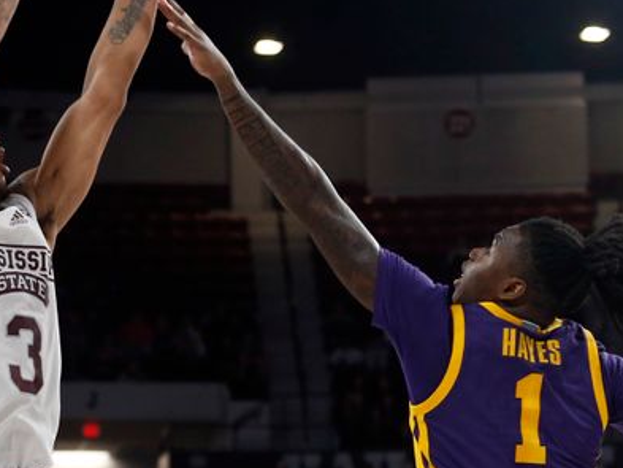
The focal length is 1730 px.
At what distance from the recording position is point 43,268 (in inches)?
194

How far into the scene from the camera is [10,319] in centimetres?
477

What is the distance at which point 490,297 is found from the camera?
4869mm

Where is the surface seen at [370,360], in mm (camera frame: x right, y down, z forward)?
(790, 1712, 23471)

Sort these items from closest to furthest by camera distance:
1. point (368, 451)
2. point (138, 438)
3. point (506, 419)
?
point (506, 419) → point (368, 451) → point (138, 438)

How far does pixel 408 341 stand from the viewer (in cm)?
472

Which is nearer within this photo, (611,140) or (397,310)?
(397,310)

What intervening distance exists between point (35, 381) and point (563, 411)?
1.44 meters

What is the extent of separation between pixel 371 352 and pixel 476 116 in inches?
180

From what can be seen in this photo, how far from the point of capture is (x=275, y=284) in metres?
25.8

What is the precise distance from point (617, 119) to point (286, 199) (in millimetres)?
22412

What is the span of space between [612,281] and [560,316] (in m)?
0.18

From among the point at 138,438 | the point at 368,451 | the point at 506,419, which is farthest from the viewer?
the point at 138,438

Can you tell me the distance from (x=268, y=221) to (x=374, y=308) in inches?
866

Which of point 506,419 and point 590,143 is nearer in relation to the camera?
point 506,419

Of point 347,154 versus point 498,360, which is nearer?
point 498,360

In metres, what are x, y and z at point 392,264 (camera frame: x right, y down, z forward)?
(0.22, 0.08, 4.83)

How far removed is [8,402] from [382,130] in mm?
22101

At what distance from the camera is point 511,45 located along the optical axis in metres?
25.3

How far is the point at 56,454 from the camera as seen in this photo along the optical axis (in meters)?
25.1

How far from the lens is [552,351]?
4788 mm

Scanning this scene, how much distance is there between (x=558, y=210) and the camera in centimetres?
2606

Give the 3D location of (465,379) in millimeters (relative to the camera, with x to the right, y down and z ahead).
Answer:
(412, 392, 4680)
